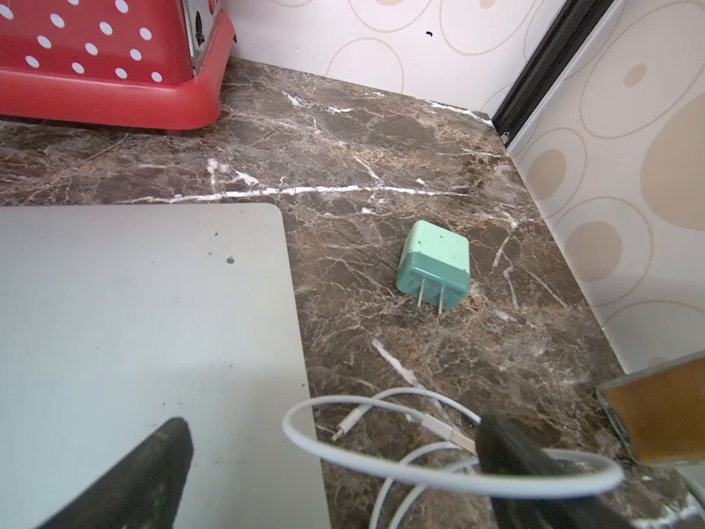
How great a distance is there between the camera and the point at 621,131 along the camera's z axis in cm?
30.3

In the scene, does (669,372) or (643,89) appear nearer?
(669,372)

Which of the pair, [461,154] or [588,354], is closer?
[588,354]

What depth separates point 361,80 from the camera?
0.39 m

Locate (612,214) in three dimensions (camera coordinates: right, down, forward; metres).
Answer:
(0.251, -0.046, 0.304)

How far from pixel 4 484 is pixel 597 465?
26.9cm

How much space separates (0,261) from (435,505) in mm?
237

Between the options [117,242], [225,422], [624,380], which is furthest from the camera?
[624,380]

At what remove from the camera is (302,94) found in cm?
31.2

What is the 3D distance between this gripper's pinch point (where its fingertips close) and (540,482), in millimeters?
54

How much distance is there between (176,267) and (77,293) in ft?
0.15

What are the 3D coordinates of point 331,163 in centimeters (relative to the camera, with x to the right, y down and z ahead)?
(-1.9, -8.4, 26.1)

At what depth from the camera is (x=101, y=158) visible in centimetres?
20.0

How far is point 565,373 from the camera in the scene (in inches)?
7.93

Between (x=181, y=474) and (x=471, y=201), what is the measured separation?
0.28 m

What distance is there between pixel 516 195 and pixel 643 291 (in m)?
0.13

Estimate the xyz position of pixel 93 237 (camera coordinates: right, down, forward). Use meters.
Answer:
(-0.143, -0.014, 0.153)

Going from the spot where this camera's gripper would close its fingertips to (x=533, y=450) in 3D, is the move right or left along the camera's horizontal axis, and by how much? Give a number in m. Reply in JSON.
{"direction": "right", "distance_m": 0.052}

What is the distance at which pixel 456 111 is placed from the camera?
37.3 centimetres

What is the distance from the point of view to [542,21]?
36.0 cm

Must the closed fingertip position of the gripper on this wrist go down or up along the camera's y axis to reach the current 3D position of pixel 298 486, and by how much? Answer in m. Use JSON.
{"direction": "down", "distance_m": 0.036}

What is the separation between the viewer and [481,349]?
0.641 ft

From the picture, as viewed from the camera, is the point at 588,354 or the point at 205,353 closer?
the point at 205,353

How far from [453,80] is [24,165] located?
44.4 cm

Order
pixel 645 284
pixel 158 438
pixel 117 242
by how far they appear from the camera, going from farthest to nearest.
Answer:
pixel 645 284
pixel 117 242
pixel 158 438

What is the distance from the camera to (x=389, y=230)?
233 millimetres

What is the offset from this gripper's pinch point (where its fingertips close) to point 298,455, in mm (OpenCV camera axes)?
(-18, 27, 32)
